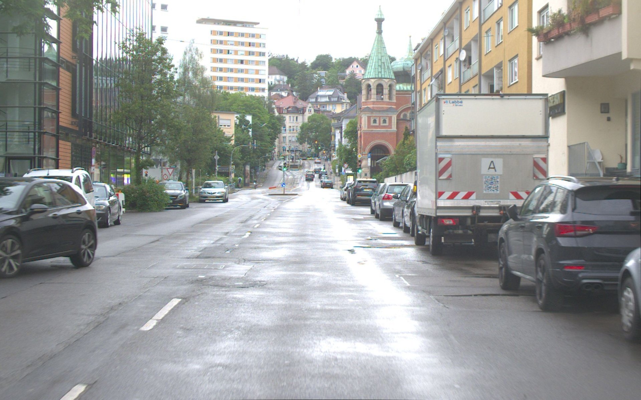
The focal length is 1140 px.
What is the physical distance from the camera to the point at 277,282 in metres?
16.4

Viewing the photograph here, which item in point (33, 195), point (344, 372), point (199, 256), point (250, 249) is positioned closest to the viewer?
point (344, 372)

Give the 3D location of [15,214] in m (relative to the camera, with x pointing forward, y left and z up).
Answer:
(16.47, 4.36, -0.27)

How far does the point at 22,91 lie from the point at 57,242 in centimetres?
3466

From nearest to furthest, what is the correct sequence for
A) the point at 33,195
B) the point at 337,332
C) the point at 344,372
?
1. the point at 344,372
2. the point at 337,332
3. the point at 33,195

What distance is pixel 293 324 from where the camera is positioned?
11.9 metres

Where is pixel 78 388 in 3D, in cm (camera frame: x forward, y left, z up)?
(837, 176, -140)

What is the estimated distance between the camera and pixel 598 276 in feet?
42.1

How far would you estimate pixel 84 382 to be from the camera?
27.6 ft

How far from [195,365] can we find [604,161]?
2570 centimetres

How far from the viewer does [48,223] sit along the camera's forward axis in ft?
55.8

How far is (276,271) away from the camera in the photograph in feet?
60.1

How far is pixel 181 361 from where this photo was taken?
958cm

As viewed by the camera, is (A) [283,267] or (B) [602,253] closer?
(B) [602,253]

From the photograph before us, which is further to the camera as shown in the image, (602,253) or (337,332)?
(602,253)

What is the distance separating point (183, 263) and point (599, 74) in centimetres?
1812

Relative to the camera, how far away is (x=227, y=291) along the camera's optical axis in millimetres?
15361

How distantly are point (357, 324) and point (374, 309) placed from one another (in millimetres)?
1322

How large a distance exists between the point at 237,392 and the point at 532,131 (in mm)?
14355

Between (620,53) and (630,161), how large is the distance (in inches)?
199

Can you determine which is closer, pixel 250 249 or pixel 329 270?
pixel 329 270

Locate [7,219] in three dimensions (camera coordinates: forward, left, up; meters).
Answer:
(16.36, 4.45, -0.34)

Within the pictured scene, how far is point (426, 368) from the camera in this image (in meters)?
9.29
